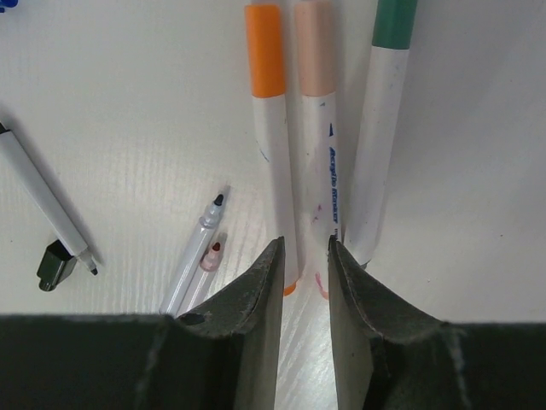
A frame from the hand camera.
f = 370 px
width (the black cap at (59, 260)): 0.016 m
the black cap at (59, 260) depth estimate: 0.190 m
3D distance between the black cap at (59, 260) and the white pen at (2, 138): 0.065 m
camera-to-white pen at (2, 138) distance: 0.167 m
